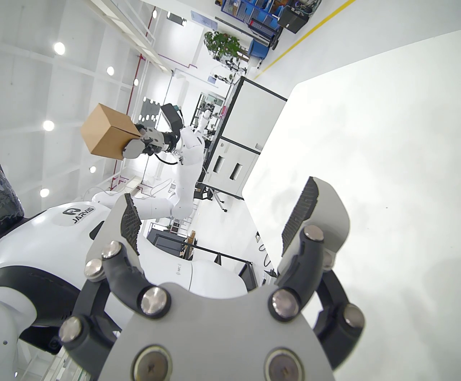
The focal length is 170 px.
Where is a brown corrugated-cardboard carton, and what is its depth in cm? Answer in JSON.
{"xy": [108, 130], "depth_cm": 34.1}
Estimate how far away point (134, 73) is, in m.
5.494
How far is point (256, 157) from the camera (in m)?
1.167
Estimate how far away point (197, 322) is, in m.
0.054
